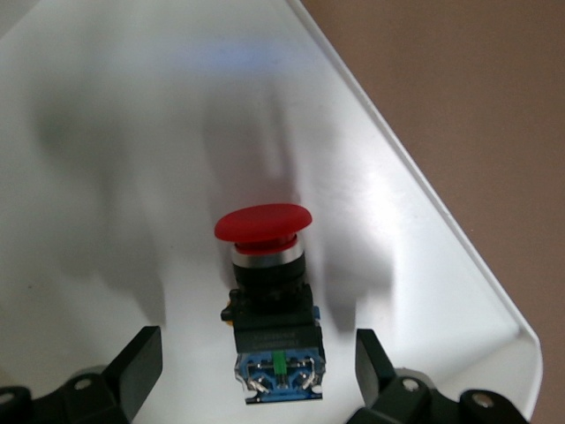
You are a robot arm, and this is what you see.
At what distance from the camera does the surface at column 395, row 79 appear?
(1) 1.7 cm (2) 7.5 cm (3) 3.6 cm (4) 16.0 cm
4

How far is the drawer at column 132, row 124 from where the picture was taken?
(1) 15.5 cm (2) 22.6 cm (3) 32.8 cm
1

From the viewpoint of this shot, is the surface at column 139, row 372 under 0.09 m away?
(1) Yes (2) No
2

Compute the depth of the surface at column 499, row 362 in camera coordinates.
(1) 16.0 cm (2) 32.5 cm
1

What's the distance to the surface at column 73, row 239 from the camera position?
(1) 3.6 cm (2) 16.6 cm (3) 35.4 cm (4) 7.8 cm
2

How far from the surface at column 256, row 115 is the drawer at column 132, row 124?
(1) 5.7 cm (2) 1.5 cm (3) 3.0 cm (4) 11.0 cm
1

